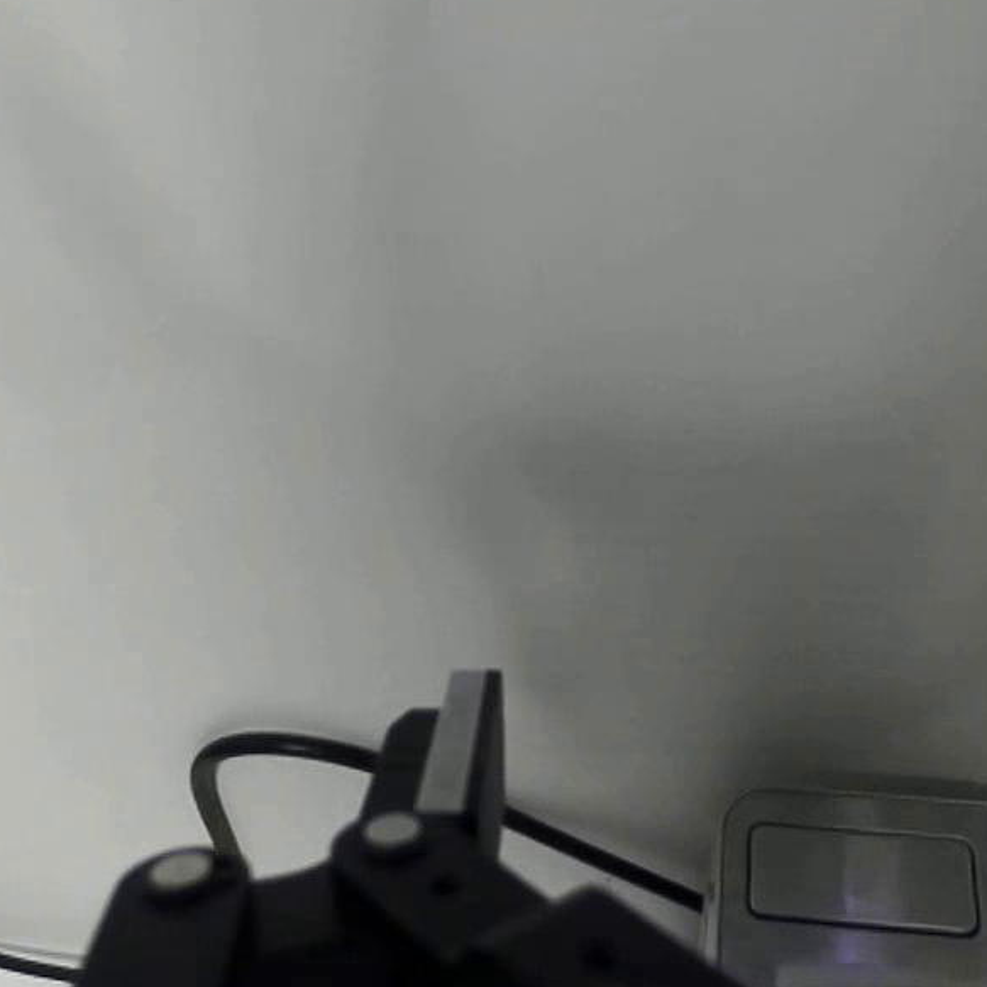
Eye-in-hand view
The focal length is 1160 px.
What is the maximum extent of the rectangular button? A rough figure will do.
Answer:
6cm.
